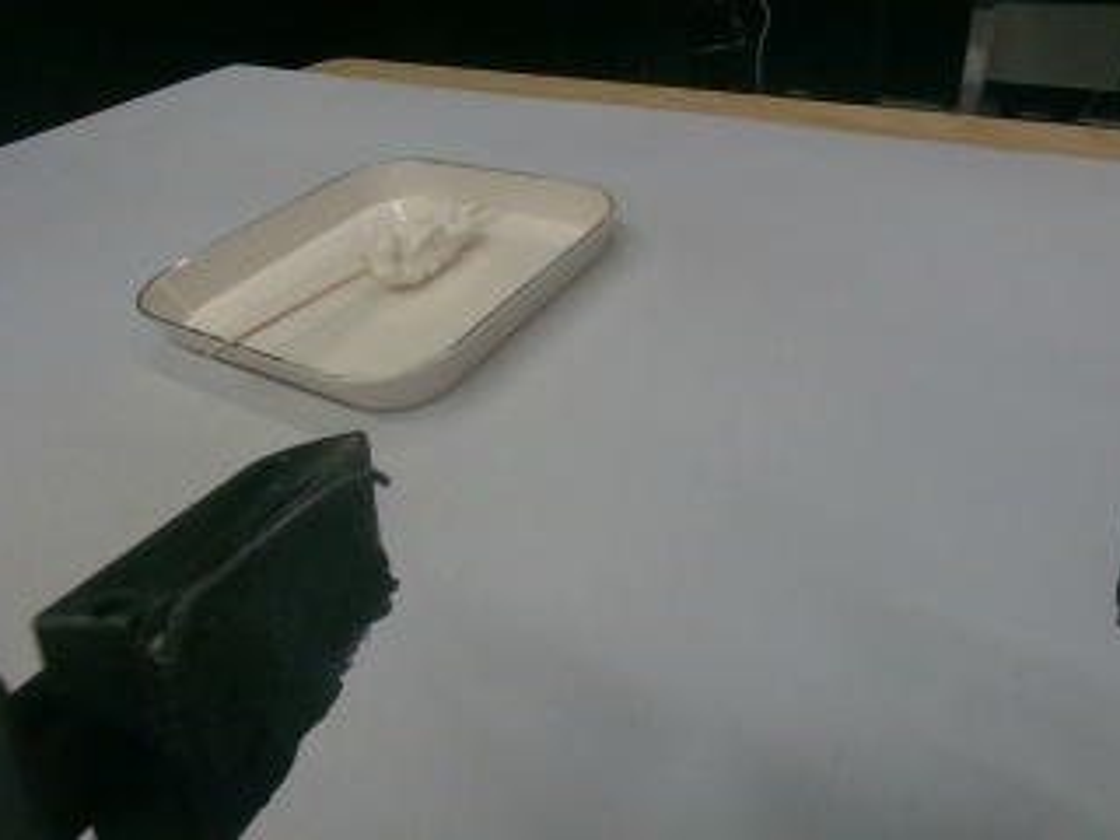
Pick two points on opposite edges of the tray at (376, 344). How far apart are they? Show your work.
True size ≈ 15.7 cm
Opposite edges: (236, 365), (583, 183)
Size in the image = sqrt((583 - 236)^2 + (365 - 183)^2) = 392 px
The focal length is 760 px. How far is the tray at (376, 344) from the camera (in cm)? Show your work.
Distance from the camera = focal length * true size / size in the image = 760 * 15.7 / 392 = 30.4 cm
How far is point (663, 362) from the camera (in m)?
0.260
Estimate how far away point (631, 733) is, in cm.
16.0
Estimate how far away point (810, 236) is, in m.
0.319
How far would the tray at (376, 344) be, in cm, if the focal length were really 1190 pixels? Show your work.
Distance from the camera = focal length * true size / size in the image = 1190 * 15.7 / 392 = 47.7 cm
